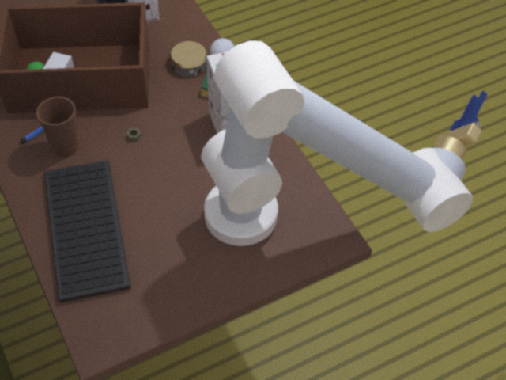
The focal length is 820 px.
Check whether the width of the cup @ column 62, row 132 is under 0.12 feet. No
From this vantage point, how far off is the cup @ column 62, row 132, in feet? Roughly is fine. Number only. 5
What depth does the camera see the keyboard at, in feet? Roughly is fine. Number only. 5
